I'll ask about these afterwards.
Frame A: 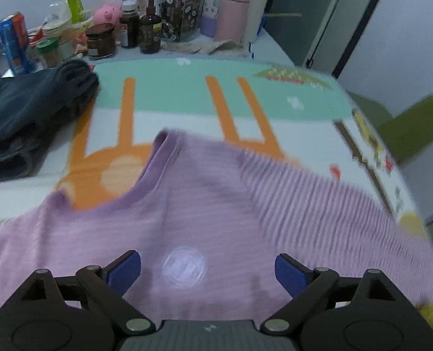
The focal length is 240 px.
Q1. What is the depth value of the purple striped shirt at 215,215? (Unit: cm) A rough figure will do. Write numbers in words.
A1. twenty-five centimetres

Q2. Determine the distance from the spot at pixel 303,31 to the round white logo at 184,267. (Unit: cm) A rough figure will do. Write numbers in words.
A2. two hundred nine centimetres

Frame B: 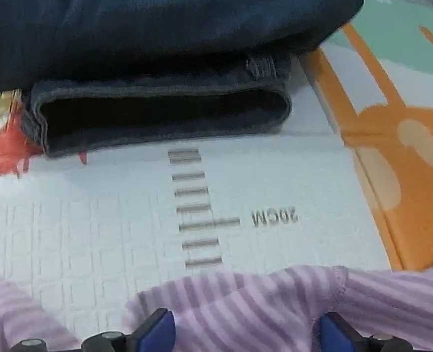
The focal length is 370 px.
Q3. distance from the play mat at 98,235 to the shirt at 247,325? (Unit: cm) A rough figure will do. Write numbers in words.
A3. ten centimetres

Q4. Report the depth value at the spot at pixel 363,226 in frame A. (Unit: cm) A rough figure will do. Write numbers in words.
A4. twenty-six centimetres

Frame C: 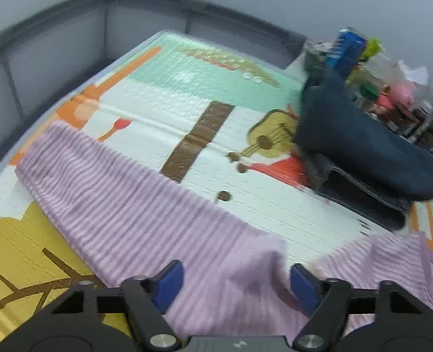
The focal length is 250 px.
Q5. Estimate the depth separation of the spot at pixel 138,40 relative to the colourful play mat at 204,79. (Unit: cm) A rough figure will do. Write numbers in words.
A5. ninety-seven centimetres

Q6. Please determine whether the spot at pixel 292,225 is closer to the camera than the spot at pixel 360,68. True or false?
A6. true

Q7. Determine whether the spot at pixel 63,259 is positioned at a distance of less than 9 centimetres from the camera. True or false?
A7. false

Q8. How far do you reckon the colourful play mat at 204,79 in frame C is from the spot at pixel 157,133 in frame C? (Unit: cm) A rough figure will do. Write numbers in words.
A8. seventeen centimetres

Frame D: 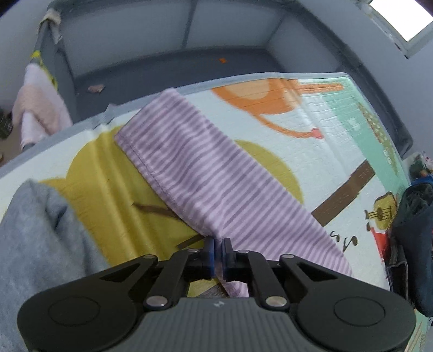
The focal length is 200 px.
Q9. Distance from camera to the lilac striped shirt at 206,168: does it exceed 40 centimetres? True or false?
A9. false

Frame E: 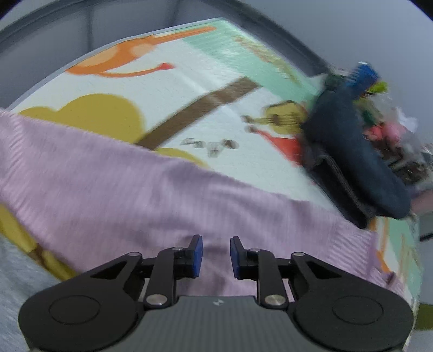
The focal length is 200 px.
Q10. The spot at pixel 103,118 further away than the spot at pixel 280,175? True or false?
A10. false

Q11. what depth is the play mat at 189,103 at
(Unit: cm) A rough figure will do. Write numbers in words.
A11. twenty-four centimetres

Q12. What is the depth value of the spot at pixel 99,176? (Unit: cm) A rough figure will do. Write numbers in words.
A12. sixteen centimetres

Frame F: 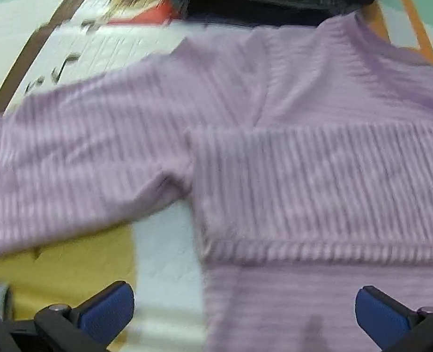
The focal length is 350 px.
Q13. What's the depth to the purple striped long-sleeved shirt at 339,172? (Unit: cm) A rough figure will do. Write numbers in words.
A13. twenty-four centimetres

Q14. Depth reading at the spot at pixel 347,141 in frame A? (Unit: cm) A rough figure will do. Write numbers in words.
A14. forty centimetres

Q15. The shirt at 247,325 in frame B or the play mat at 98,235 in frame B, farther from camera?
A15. the play mat

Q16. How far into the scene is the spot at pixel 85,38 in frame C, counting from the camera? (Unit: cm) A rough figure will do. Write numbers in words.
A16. one hundred twenty-six centimetres

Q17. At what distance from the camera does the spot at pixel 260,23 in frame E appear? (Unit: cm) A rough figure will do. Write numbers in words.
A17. ninety-two centimetres

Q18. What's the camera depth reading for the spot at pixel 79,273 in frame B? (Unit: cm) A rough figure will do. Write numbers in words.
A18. eighteen centimetres

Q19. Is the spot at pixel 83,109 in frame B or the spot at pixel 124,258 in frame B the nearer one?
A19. the spot at pixel 124,258 in frame B

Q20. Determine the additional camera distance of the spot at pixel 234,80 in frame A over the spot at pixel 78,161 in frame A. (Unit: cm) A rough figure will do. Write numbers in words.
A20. sixteen centimetres

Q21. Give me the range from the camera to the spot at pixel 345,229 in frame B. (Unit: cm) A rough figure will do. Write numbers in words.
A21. twenty-two centimetres

